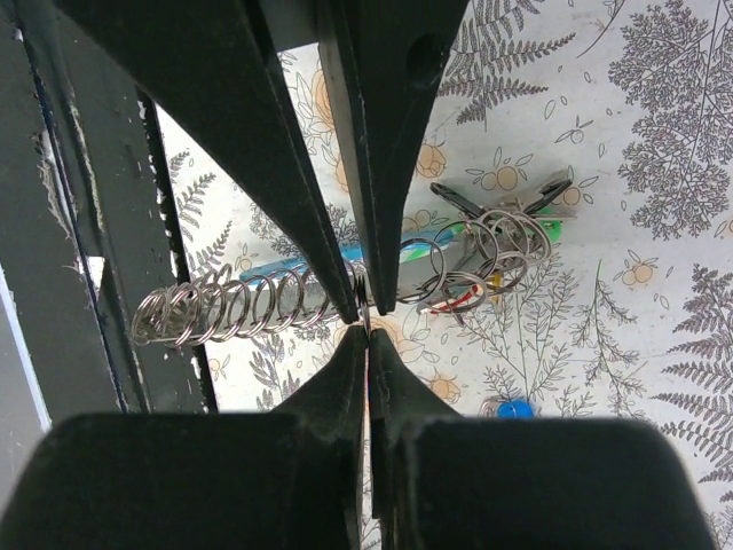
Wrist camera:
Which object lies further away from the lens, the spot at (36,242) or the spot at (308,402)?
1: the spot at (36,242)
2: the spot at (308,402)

1

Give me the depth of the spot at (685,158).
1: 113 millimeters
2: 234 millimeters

2

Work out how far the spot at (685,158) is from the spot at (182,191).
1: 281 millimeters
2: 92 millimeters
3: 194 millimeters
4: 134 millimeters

1

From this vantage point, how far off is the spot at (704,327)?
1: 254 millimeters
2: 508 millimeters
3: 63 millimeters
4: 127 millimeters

1

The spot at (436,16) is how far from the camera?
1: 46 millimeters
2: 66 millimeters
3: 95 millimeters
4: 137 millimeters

2

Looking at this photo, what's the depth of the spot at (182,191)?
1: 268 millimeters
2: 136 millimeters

1

